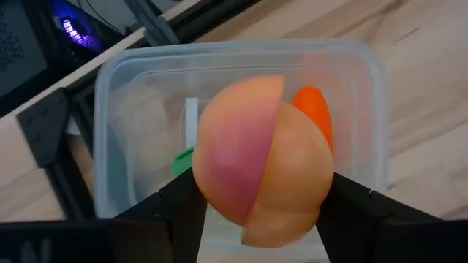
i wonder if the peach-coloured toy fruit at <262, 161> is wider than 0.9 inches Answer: yes
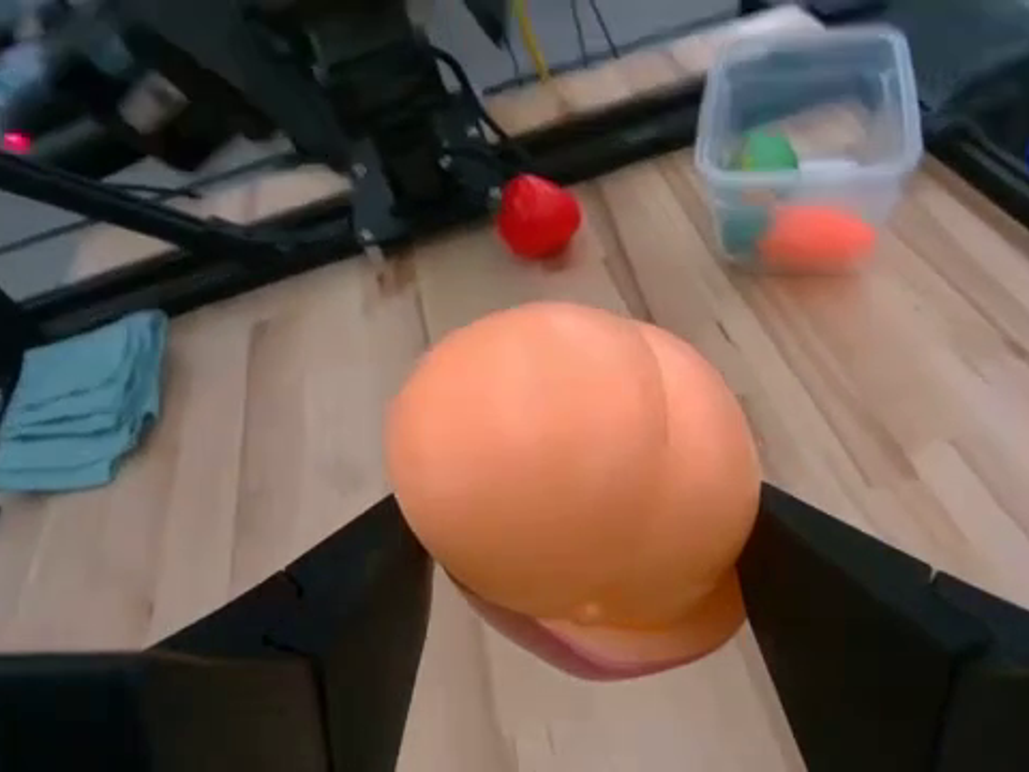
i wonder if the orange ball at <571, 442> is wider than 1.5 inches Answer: yes
